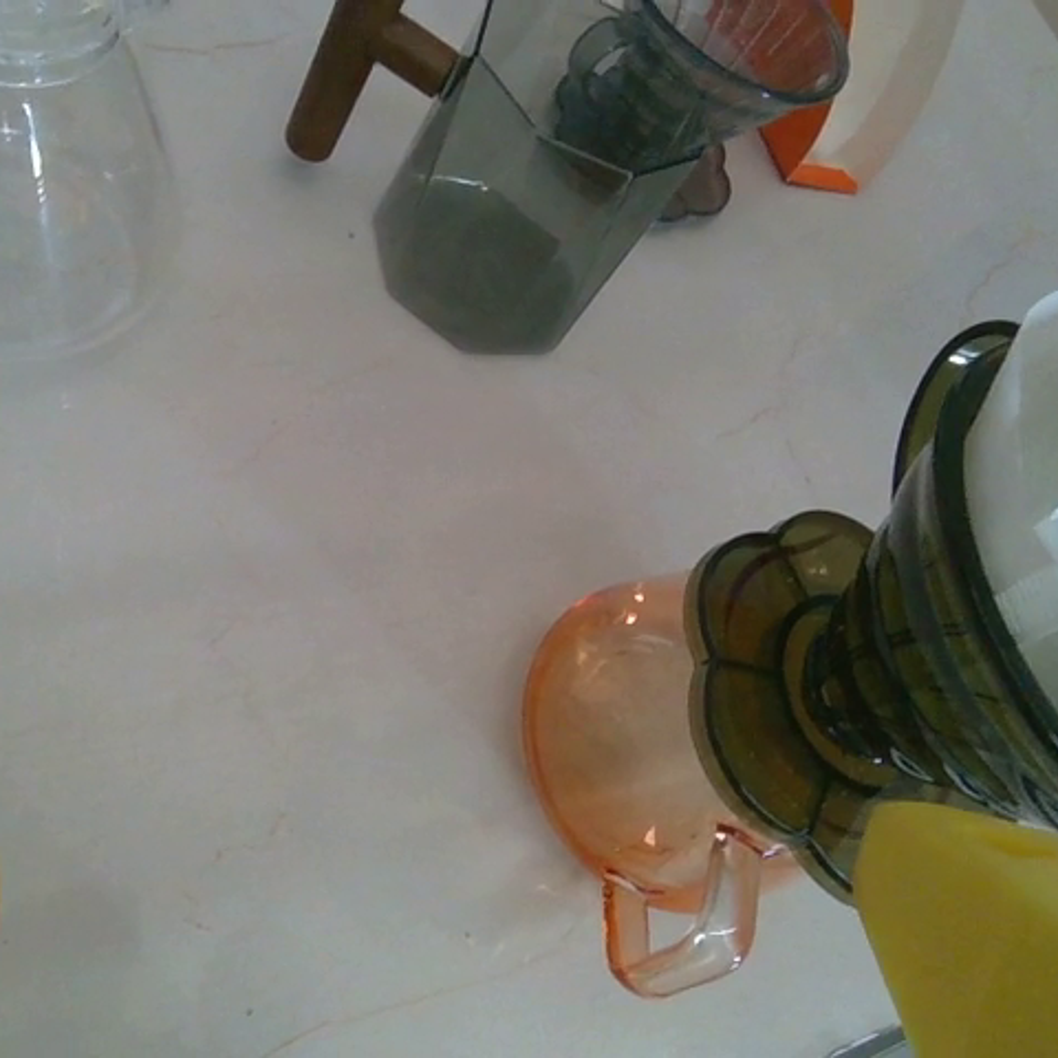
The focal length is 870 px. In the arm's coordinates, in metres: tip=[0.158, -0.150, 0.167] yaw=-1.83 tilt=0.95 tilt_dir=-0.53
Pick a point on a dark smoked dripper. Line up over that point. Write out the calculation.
Dark smoked dripper: at (871, 706)
Going straight down, the gripper lands at: (216, 909)
Offset right in the image ≈ 0.105 m
Offset up in the image ≈ 0.031 m
Image right, in the arm's axes = (cos(yaw), sin(yaw)) = (cos(-1.83), sin(-1.83)) = (-0.256, -0.967)
Image up, in the arm's axes = (-sin(yaw), cos(yaw)) = (0.967, -0.256)
Move = offset right · image right + offset up · image up = 0.105 · (-0.256, -0.967) + 0.031 · (0.967, -0.256) = (0.003, -0.109) m
Goal = tip + move = (0.158, -0.150) + (0.003, -0.109) = (0.161, -0.259) m
Distance to move = √(0.003² + (-0.109)²) = 0.109 m
Lined up to begin with (within 0.02 m)? 0.109 ≥ 0.02, so no
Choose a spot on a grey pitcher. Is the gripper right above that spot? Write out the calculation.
Grey pitcher: at (508, 210)
Going straight down, the gripper lands at: (216, 909)
Offset right in the image ≈ 0.067 m
Offset up in the image ≈ 0.204 m
Image right, in the arm's axes = (cos(yaw), sin(yaw)) = (cos(-1.83), sin(-1.83)) = (-0.256, -0.967)
Image up, in the arm's axes = (-sin(yaw), cos(yaw)) = (0.967, -0.256)
Move = offset right · image right + offset up · image up = 0.067 · (-0.256, -0.967) + 0.204 · (0.967, -0.256) = (0.180, -0.117) m
Goal = tip + move = (0.158, -0.150) + (0.180, -0.117) = (0.338, -0.267) m
Distance to move = √(0.180² + (-0.117)²) = 0.215 m
Lined up (within 0.02 m)? 0.215 ≥ 0.02, so no
